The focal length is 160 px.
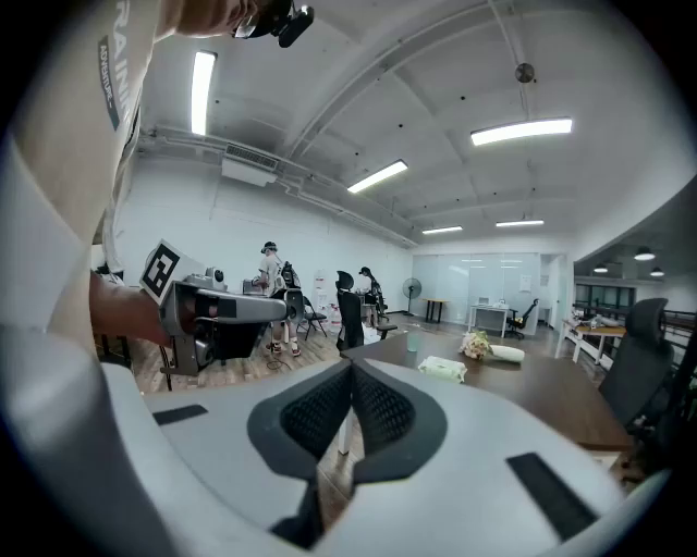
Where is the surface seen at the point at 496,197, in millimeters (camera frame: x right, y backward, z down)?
(3827, -3269, -2172)

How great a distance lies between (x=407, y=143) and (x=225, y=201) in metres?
3.657

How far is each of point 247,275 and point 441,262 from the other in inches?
229.31

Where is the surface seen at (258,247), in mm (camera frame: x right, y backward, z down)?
(-1918, -3057, -639)

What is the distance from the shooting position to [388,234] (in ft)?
17.499

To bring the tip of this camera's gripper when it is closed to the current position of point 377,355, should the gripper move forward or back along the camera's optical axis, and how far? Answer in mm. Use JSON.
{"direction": "forward", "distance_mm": 704}

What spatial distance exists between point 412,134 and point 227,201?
3.671 m

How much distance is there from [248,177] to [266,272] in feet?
6.286

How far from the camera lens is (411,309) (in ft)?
19.732

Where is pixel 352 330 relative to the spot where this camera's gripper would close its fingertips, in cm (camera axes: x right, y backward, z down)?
(0.6, -152.3, 47.4)

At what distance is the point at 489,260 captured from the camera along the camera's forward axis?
13.778 feet

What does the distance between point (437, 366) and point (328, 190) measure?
414.2cm

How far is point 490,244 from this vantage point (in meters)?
4.210

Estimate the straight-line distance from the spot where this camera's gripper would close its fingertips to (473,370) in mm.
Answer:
858

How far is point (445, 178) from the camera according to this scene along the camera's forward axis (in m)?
3.272

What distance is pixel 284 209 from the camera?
3.371 meters

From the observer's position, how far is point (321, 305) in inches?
147.95

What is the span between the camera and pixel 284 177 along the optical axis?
279.2cm

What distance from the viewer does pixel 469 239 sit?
472.6cm

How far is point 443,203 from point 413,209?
3.595ft

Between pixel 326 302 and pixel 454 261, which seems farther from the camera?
pixel 454 261

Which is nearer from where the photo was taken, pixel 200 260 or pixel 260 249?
pixel 200 260

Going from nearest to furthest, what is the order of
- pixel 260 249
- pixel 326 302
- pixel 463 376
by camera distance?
pixel 463 376 → pixel 260 249 → pixel 326 302

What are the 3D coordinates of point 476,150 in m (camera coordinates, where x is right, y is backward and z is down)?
(2.310, -2.143, -2.392)

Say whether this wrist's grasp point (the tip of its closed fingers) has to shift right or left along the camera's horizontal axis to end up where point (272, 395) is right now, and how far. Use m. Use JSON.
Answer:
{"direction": "left", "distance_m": 0.027}

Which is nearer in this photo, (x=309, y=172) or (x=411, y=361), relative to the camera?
(x=411, y=361)

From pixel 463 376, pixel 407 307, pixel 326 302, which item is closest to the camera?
pixel 463 376
